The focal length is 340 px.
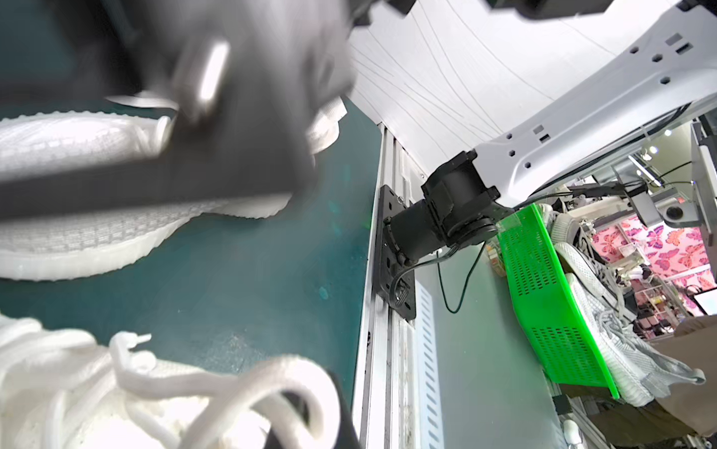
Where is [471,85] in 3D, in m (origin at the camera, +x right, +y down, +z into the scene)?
(0.211, -0.252, 0.664)

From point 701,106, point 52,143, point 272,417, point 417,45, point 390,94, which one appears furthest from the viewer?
point 390,94

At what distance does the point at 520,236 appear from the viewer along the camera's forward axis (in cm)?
81.8

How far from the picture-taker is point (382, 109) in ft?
2.302

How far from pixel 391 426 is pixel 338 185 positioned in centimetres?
25.6

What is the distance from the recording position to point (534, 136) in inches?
13.98

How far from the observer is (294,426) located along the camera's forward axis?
68mm

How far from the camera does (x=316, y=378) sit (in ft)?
0.249

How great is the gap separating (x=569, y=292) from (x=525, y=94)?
0.346 metres

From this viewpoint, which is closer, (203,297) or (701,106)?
(203,297)

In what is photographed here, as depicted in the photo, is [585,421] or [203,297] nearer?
[203,297]

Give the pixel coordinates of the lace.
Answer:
(295, 370)

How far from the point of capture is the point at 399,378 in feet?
1.181

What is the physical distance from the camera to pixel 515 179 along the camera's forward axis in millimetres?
359

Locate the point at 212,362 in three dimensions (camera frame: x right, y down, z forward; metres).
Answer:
(-0.093, 0.080, 0.206)

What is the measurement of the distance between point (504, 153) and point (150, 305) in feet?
1.135

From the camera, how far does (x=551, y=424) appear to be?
2.165 ft
